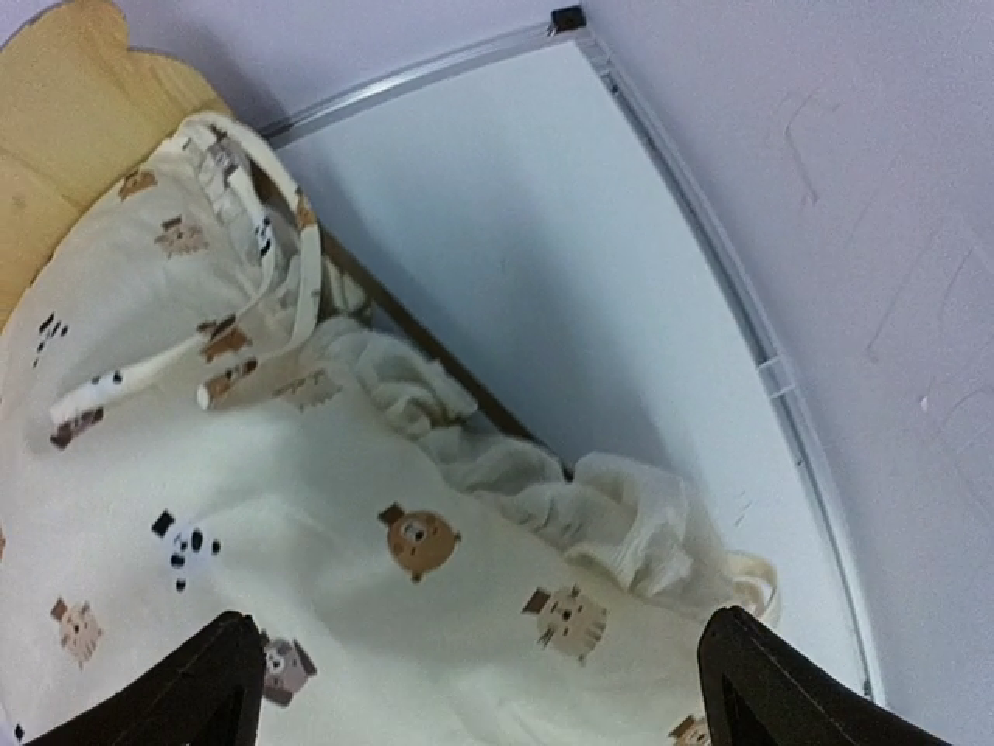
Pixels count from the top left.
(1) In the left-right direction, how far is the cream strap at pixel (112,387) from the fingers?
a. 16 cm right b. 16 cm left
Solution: b
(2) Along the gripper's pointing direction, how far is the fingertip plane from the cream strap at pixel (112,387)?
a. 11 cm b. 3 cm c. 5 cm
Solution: a
